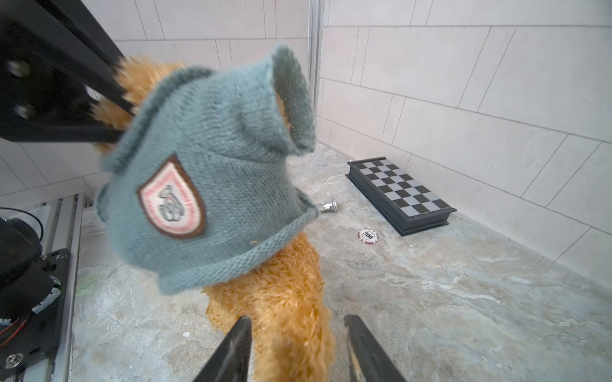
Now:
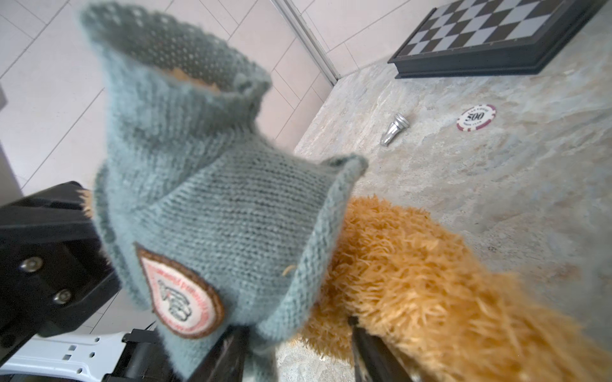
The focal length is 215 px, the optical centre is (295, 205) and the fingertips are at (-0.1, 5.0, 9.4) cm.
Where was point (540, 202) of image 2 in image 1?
[368, 301]
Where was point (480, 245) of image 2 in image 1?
[332, 308]
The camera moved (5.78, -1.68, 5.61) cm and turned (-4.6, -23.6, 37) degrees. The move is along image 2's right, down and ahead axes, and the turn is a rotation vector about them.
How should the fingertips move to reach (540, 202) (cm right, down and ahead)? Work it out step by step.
Match in image 1: (368, 301)
Lens distortion: small
With the camera's turn undone = (368, 301) rotated by (4.6, 23.6, -37) degrees = (539, 195)
Shift in y = 195 - 202 = -7 px, too small to triangulate
Depth ≈ 20.0 cm
Right of the camera = (x - centre x) * depth / focal length = (540 - 295) * 20.0 / 215 = 22.8 cm
Down from the camera = (y - centre y) * depth / focal length = (202 - 205) * 20.0 / 215 = -0.3 cm
Offset = (right, down, depth) - fingertips = (22.8, -0.3, 20.0) - (-0.1, 5.0, 9.4) = (22.9, -5.3, 10.6) cm
Would the fingertips close on that exact spot? no
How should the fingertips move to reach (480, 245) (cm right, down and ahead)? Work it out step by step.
Match in image 1: (332, 308)
Lens distortion: small, but non-square pixels can throw off triangulation
Depth ≈ 21.4 cm
Right of the camera ≈ 18.5 cm
Down from the camera ≈ 3.7 cm
Offset = (right, down, depth) - fingertips = (18.5, 3.7, 21.4) - (-0.1, 5.0, 9.4) = (18.6, -1.3, 12.0) cm
Would the fingertips close on that exact spot? no
